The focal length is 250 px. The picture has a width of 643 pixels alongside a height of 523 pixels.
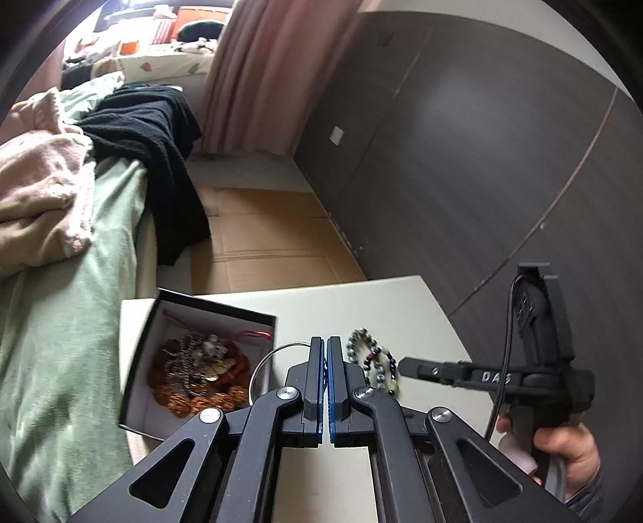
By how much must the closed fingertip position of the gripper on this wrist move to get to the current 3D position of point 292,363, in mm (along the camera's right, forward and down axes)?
(-31, 107, 50)

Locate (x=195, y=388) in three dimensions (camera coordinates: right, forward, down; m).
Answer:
(-0.102, 0.165, 0.087)

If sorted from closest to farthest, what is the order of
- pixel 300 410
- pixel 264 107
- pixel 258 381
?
pixel 300 410
pixel 258 381
pixel 264 107

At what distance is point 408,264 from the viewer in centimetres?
85.7

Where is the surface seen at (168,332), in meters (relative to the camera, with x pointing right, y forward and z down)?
(-0.141, 0.191, 0.048)

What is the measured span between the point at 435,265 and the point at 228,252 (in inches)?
28.91

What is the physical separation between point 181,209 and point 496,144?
0.946 m

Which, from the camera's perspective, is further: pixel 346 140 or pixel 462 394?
pixel 346 140

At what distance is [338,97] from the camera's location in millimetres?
1081

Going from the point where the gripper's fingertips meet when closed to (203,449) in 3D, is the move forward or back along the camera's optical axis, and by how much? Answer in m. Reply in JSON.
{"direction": "back", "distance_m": 0.081}

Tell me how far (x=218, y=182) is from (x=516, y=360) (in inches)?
56.86

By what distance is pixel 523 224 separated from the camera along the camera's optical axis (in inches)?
18.97

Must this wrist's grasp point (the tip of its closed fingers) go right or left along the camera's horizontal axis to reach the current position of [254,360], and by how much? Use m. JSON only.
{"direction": "left", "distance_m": 0.063}

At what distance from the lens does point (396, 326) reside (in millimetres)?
320

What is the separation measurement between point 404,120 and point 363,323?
0.854m

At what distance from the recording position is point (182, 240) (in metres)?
0.738

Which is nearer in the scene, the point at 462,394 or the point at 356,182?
the point at 462,394

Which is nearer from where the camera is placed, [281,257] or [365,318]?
[365,318]

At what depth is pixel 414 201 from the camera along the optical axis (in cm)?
80.0

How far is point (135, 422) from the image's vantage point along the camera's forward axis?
0.376 feet

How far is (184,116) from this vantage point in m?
0.690

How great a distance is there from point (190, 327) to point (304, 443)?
0.174 meters

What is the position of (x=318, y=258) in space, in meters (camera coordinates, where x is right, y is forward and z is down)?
(-0.018, 1.024, -0.086)

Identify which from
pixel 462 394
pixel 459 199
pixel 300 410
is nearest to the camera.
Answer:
pixel 300 410

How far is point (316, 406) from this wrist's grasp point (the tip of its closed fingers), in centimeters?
5.6

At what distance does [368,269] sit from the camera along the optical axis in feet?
3.416

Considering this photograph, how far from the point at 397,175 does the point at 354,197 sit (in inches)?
10.64
